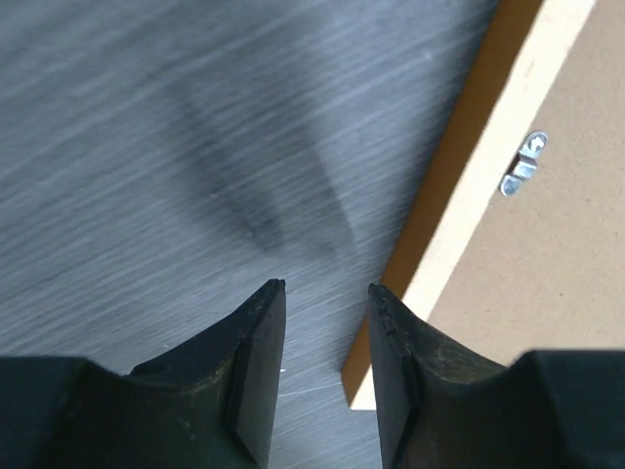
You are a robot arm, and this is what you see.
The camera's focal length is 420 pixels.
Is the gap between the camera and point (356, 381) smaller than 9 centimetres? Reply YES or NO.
NO

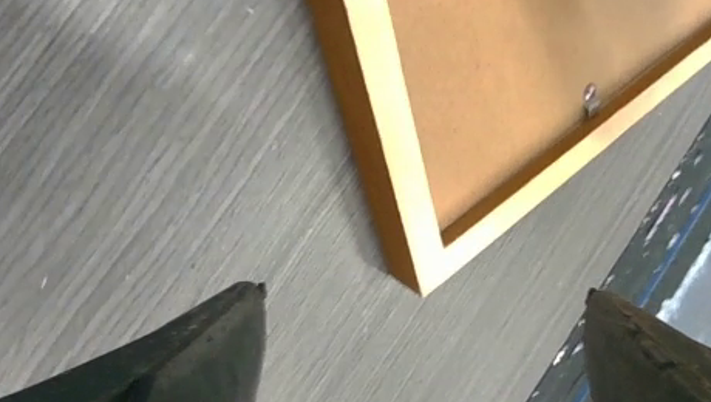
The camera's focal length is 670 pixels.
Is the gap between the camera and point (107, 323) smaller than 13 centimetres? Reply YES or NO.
NO

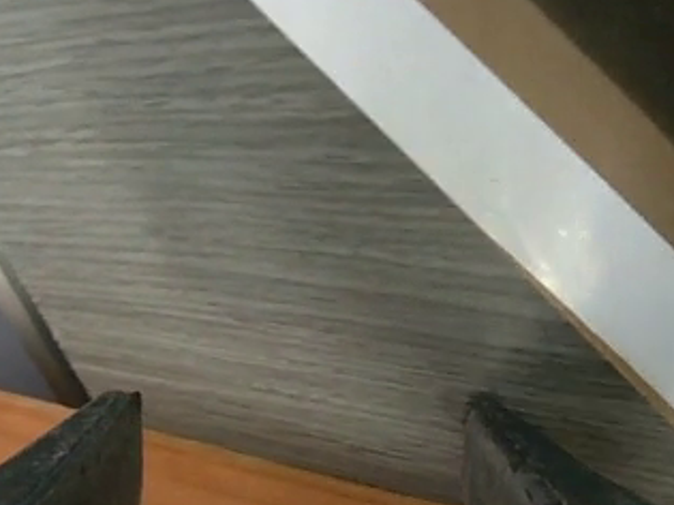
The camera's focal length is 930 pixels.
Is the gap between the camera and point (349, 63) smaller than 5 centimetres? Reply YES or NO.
NO

